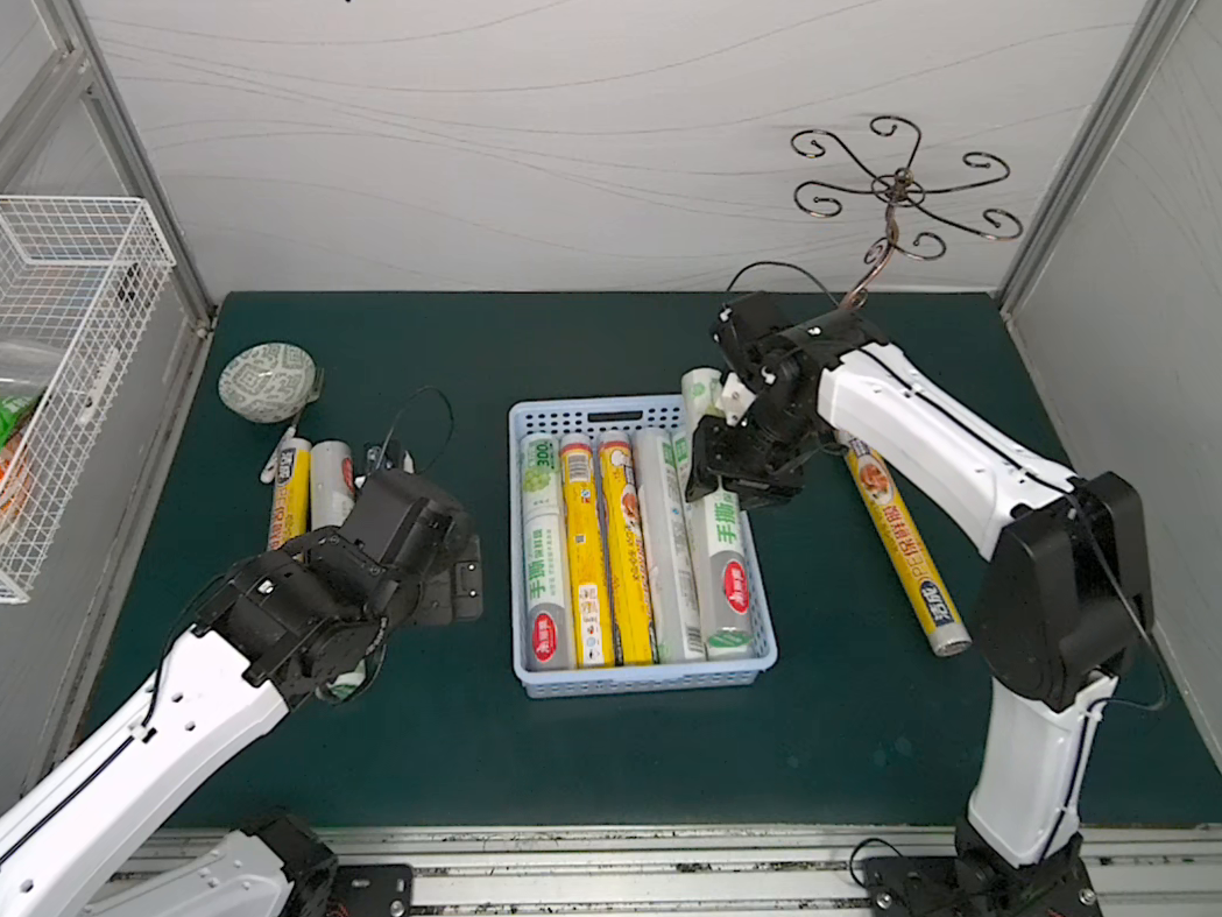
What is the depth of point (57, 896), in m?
0.41
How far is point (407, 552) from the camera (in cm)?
56.4
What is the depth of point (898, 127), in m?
0.97
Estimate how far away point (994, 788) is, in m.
0.64
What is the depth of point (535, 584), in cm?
90.8
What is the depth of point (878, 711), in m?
0.88
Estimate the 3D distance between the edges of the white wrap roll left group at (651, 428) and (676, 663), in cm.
28.3
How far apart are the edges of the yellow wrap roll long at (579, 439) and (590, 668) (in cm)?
27.6
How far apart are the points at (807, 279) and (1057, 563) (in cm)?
33.0
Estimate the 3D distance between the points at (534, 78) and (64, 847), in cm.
85.0
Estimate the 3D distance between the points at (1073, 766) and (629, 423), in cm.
57.7
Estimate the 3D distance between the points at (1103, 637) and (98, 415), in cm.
74.9
